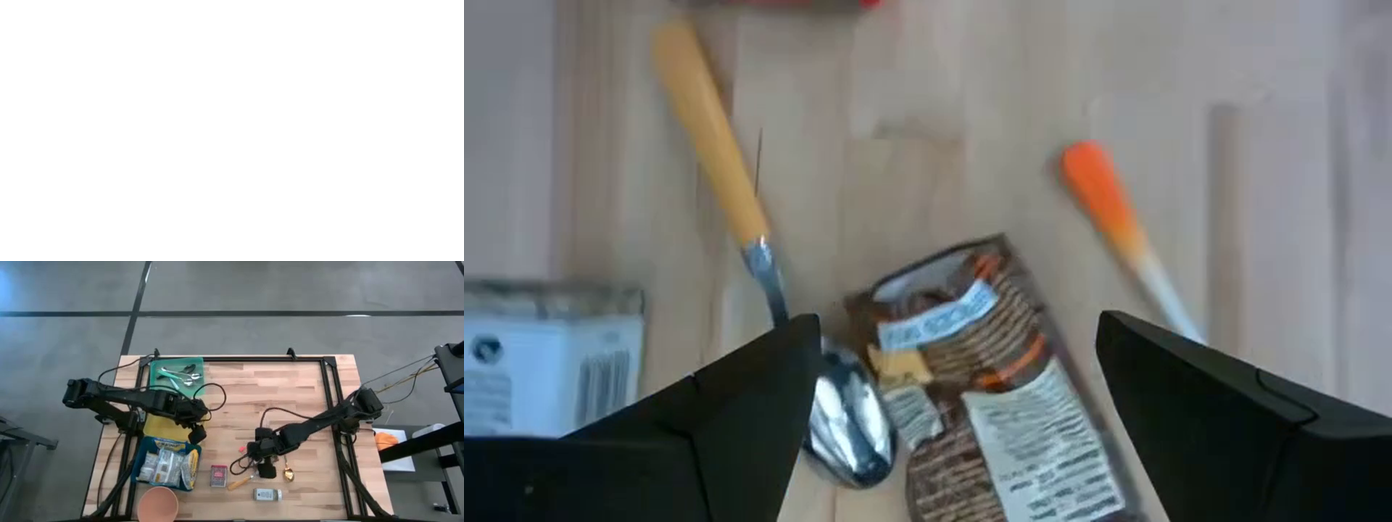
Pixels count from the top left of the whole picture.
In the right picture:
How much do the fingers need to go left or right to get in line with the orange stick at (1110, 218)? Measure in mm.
right 54 mm
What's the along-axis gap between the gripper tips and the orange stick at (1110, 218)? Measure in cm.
6.5 cm
